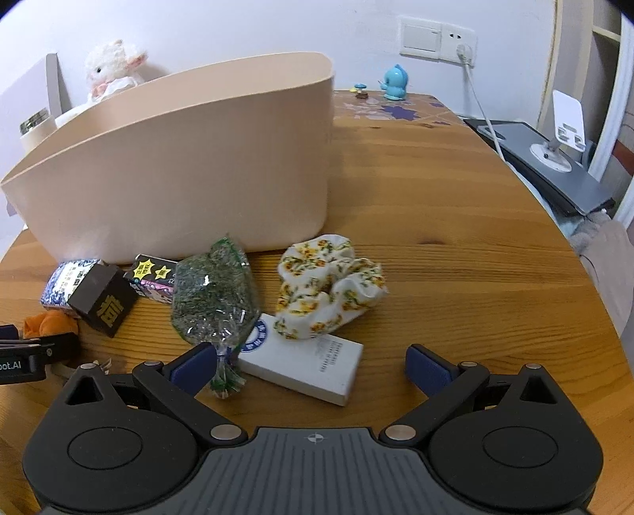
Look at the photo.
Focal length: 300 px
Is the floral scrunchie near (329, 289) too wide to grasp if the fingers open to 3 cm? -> yep
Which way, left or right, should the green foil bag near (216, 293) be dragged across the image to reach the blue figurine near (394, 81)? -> right
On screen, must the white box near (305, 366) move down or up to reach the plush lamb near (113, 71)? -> up
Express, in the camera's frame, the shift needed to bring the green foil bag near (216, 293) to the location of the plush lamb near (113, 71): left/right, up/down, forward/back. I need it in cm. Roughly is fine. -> left 33 cm, then up 40 cm, then forward 19 cm
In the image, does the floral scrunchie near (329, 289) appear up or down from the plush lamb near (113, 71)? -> down
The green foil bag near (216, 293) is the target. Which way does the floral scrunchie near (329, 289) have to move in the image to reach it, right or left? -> left
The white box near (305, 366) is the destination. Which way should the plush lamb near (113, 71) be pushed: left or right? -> right
